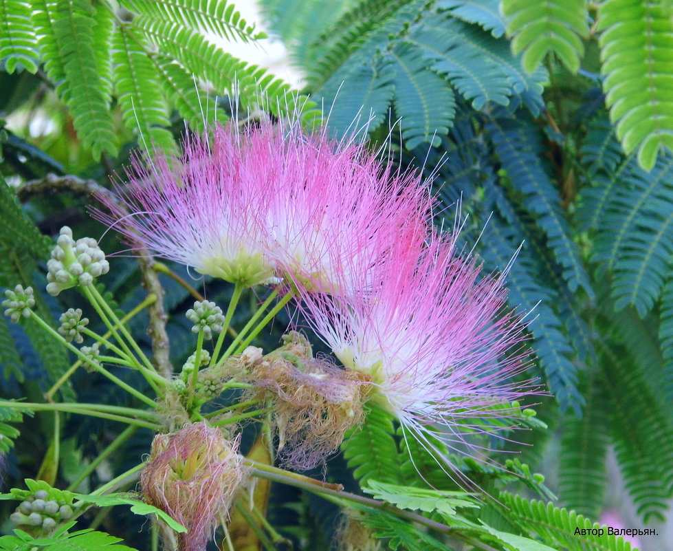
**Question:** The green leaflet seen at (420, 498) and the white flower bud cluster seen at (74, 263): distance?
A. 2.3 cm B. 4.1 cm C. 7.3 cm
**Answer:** C

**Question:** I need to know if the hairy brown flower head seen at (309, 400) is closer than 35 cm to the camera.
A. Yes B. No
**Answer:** A

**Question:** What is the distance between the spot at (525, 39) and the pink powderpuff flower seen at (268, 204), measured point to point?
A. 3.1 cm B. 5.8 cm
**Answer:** B

